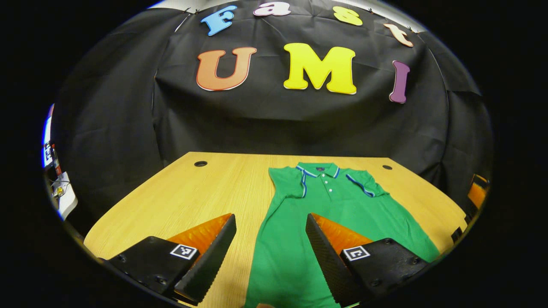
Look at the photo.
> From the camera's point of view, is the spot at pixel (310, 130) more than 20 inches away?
yes
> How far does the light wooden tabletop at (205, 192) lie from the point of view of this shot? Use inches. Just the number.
13
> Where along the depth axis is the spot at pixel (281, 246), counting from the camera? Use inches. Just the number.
8
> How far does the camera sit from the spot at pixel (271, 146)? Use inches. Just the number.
26
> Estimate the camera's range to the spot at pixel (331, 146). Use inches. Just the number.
25
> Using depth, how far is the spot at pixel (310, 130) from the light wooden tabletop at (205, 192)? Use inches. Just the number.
20
